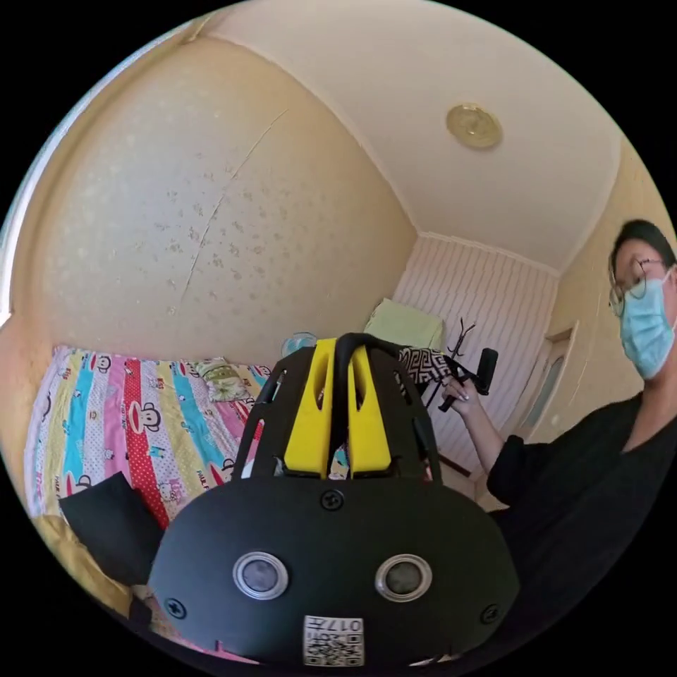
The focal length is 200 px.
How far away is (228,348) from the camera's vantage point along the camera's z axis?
1.546 m

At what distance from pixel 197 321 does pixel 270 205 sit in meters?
1.033

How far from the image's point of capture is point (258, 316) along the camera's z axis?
1.631m

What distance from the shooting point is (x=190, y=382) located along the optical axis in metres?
1.152

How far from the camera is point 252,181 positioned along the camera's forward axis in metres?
1.039

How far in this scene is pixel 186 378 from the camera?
1.152 metres

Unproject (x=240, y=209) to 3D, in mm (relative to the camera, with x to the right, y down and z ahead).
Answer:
(-715, -960, 1104)

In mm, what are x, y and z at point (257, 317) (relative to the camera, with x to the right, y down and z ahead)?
(-733, -244, 1629)

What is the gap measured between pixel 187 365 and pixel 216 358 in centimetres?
25.9

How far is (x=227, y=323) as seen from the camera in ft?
4.748

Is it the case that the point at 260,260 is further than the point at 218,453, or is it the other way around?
the point at 260,260

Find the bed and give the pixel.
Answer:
[127, 430]

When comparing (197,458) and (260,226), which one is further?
(260,226)

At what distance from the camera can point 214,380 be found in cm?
126.3

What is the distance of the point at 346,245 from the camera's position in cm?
193.5

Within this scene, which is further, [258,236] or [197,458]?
[258,236]

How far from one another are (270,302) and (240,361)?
0.598 meters

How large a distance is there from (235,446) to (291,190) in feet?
6.011
